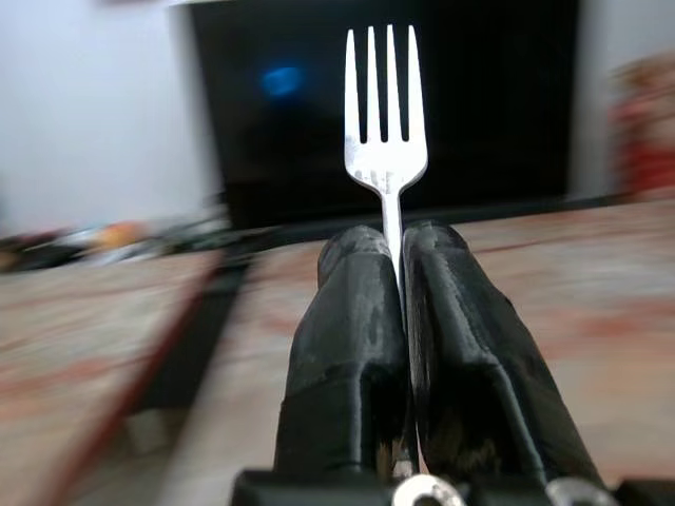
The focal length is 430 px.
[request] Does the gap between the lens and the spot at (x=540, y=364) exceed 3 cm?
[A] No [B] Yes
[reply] [B]
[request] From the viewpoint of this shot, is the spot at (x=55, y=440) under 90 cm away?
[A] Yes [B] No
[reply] [A]
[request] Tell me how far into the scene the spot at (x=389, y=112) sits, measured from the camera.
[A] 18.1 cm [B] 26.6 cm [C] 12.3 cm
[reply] [C]
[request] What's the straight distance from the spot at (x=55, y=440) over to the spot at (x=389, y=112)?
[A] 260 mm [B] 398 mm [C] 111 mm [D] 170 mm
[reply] [B]
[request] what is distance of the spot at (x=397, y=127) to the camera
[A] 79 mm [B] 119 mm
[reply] [B]
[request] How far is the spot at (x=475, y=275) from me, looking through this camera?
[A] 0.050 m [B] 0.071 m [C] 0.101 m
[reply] [B]
